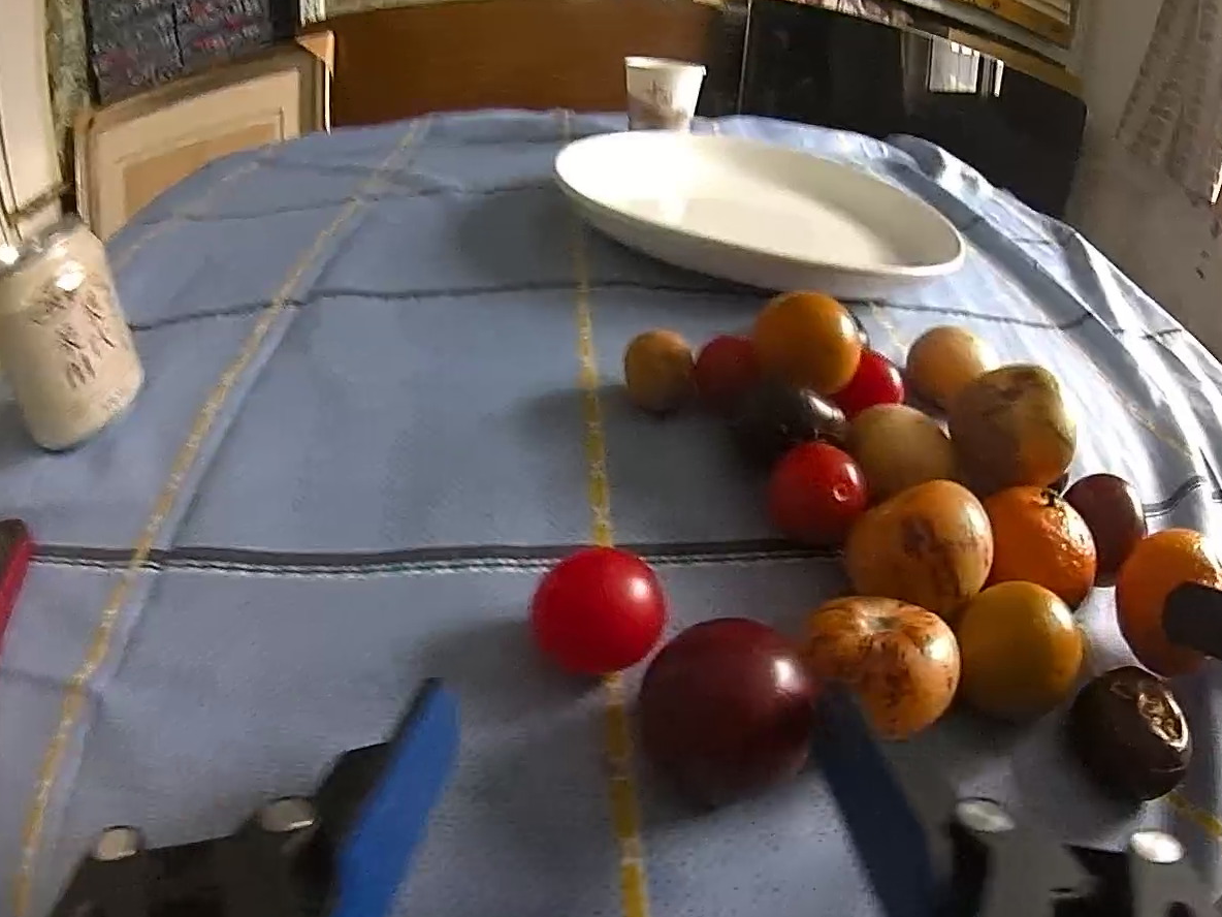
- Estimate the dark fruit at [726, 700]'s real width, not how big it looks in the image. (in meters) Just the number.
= 0.04
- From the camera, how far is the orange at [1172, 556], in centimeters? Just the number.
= 14
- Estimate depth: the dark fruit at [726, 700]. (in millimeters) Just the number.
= 122
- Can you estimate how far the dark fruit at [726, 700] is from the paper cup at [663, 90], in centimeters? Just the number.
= 54
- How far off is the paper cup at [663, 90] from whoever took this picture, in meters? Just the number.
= 0.46
